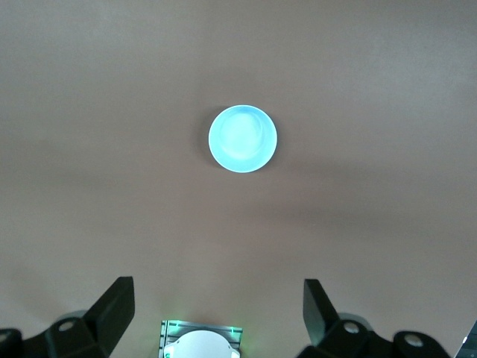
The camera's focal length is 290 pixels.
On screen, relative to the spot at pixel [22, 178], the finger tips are lower.
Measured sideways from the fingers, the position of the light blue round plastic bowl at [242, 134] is 0.019 meters right.
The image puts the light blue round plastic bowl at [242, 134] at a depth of 0.544 meters.
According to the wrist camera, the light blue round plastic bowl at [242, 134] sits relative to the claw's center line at 0.100 meters up.
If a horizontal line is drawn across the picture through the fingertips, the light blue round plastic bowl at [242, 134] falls above it.
